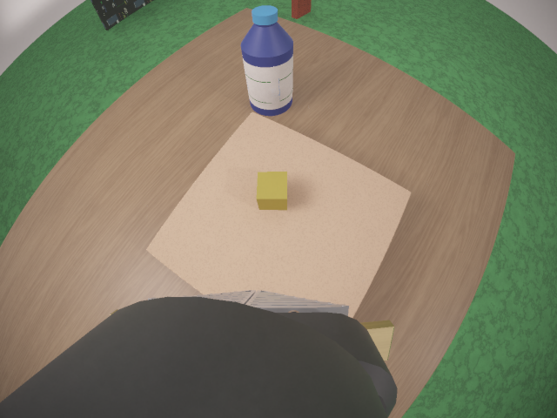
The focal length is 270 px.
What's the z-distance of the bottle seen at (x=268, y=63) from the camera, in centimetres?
Looks like 29.0 cm.
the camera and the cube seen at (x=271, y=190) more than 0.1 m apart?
yep
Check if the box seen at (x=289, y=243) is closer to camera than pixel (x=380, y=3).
yep
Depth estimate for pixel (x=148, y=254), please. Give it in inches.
Roughly 12.4 in.
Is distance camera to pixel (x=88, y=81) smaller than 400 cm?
yep
